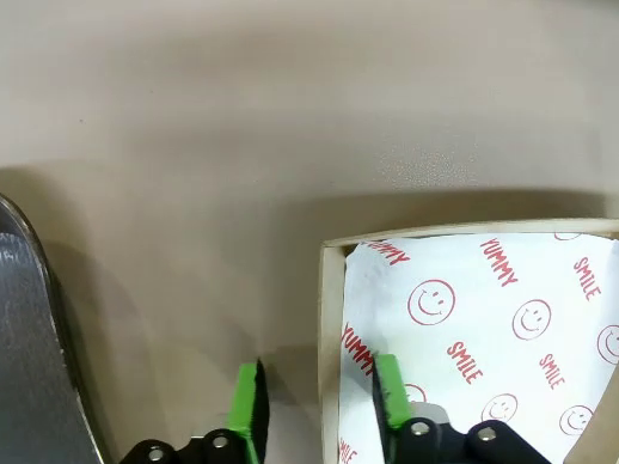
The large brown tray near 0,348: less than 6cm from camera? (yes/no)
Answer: no
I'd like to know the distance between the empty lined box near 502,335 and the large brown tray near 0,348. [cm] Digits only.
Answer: 21.0
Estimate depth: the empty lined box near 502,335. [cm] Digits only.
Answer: 16.0
